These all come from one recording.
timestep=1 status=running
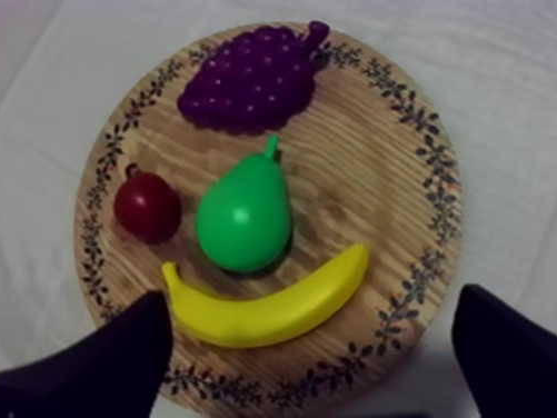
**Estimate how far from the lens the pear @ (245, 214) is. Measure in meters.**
0.276 meters.

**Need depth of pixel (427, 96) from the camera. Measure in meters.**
0.326 meters.

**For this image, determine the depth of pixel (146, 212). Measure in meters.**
0.316 meters.

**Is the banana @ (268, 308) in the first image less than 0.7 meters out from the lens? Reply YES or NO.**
YES.

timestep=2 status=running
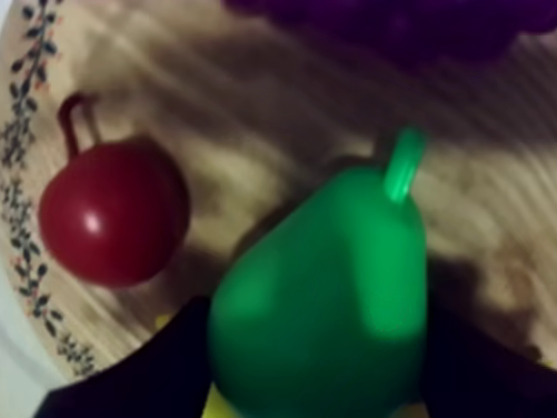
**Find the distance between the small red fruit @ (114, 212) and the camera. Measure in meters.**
0.122 meters.

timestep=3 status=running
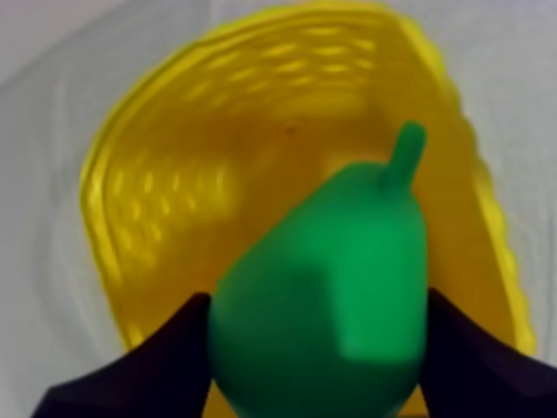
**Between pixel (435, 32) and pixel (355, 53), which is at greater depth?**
Pixel (435, 32).

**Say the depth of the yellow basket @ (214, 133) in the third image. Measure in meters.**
0.279 meters.

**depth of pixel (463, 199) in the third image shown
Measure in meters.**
0.165 meters.

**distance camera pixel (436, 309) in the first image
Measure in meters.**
0.277 meters.

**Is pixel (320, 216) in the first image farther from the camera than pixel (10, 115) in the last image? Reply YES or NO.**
NO.

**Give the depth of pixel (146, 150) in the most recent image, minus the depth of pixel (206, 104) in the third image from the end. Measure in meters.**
-0.087 meters.

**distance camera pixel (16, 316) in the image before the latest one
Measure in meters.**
0.215 meters.

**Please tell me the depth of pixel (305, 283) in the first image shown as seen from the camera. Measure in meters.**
0.280 meters.

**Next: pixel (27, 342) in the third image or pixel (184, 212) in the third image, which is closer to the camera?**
Pixel (184, 212) in the third image.

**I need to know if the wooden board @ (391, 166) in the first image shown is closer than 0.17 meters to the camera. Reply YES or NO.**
NO.

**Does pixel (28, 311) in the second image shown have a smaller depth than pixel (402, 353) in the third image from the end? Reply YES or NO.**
YES.

